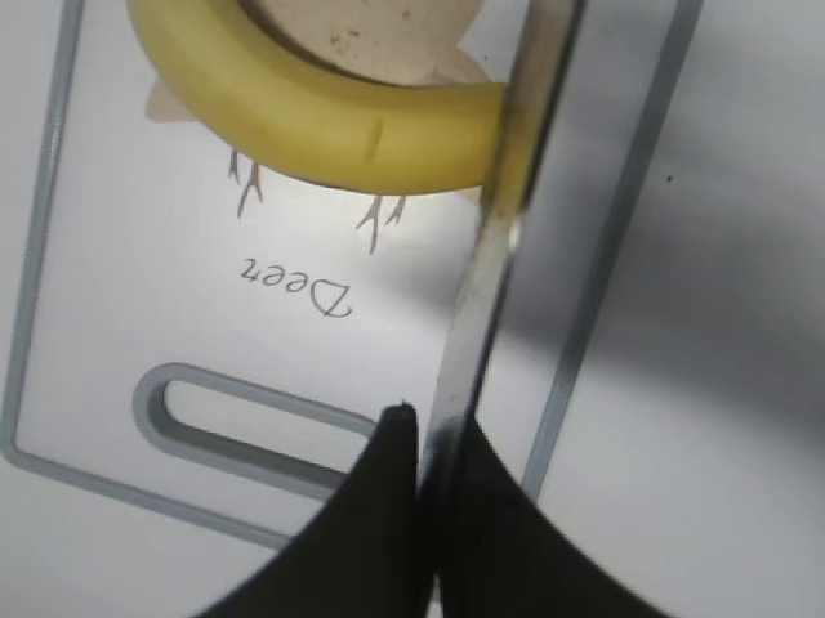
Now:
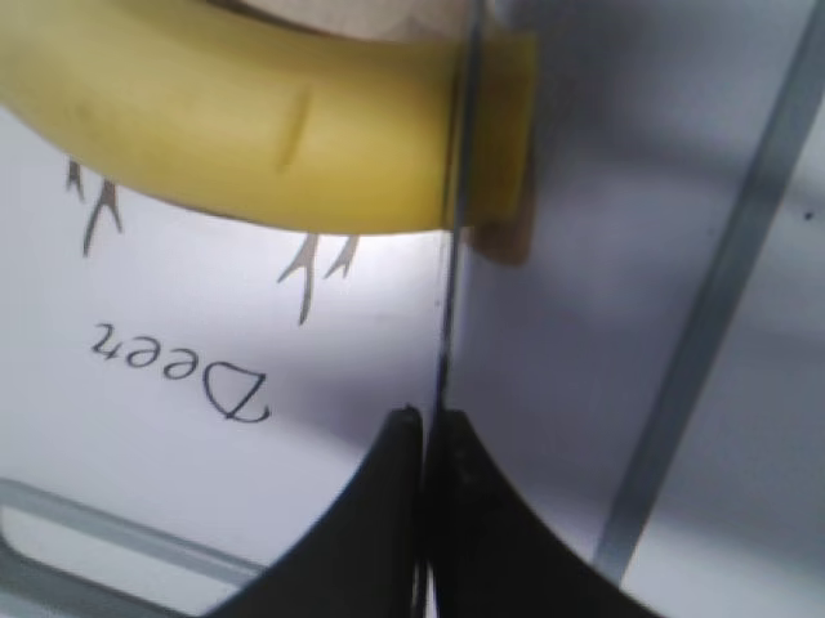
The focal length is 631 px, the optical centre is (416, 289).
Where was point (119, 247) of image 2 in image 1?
[260, 212]
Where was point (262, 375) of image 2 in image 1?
[347, 286]
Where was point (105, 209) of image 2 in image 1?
[252, 188]
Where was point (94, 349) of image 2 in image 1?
[243, 275]
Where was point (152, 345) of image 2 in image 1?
[280, 271]
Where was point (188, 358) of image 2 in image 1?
[302, 278]
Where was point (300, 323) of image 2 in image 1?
[371, 253]
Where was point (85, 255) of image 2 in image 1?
[239, 217]
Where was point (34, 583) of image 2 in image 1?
[192, 437]
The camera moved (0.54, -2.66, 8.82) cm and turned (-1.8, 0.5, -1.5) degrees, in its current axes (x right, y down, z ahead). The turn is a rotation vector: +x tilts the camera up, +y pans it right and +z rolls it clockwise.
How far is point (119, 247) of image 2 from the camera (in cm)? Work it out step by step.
In image 1: (260, 212)
Lens distortion: small
Without the rotation = (260, 212) rotated by (1.8, -0.5, 1.5) degrees = (256, 187)
Disparity in x = 256 - 119 = 137 px
Pixels from centre = 256 - 416 = -160 px
Depth = (focal length * move right - pixels from centre * move ahead) / disparity = (631 * 0.54 - (-160) * 8.82) / 137 = (340.74 - (-1411.2)) / 137 = 1751.94 / 137 = 12.8 cm
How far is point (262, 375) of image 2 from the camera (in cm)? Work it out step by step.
In image 1: (347, 286)
Lens distortion: small
Without the rotation = (347, 286) rotated by (1.8, -0.5, 1.5) degrees = (342, 264)
Disparity in y = 264 - 375 = -111 px
Pixels from centre = 264 - 289 = -25 px
Depth = (focal length * move down - pixels from centre * move ahead) / disparity = (631 * (-2.66) - (-25) * 8.82) / (-111) = (-1678.46 - (-220.5)) / (-111) = -1457.96 / (-111) = 13.1 cm
